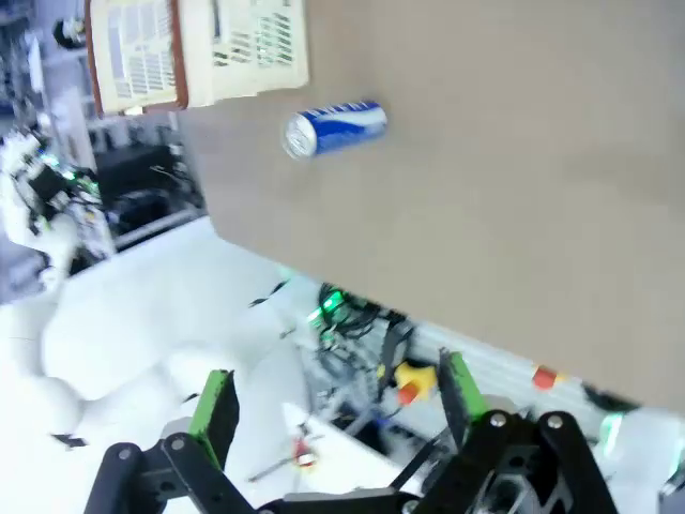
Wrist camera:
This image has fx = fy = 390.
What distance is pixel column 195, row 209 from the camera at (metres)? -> 3.036 metres
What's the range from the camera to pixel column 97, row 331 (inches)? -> 55.0 inches
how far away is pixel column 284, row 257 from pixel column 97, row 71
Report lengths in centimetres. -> 53.3 centimetres
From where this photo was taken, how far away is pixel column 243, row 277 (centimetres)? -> 197.6 centimetres
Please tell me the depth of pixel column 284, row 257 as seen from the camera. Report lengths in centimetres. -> 74.6 centimetres
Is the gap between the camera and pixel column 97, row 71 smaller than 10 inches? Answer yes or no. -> No
